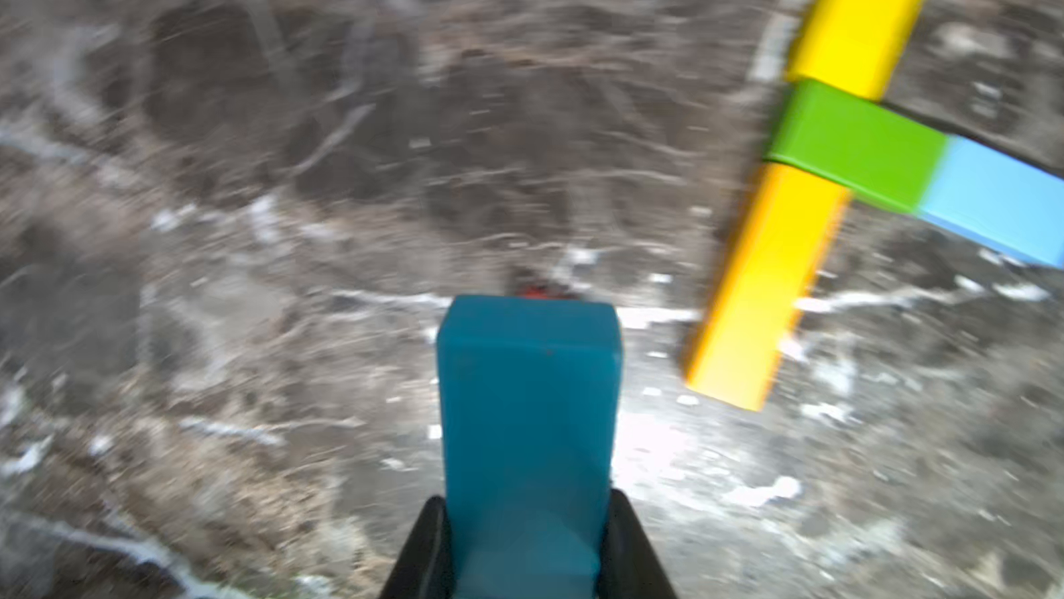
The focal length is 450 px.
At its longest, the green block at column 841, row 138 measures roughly 6.0 cm.
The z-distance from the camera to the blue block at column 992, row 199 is 17.2 cm.
